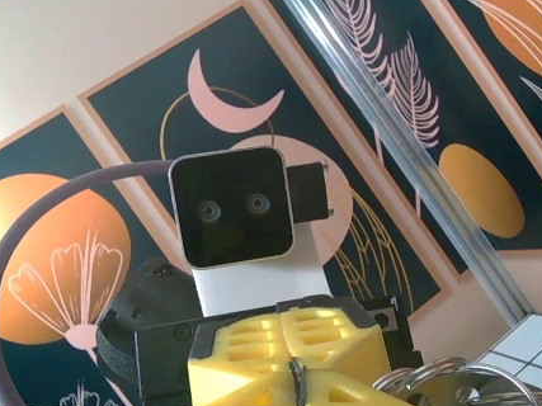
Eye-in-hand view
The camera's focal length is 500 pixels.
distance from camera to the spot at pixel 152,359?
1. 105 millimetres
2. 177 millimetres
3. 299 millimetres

2.

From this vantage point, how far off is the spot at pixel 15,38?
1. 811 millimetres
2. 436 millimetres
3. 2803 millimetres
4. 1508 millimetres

1.

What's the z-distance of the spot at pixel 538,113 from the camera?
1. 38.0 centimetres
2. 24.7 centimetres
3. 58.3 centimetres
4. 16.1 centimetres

3.

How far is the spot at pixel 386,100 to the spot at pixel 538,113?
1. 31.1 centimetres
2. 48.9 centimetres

1.

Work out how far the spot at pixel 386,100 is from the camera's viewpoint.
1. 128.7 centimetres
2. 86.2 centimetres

2.

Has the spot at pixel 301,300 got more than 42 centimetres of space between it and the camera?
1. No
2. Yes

1.

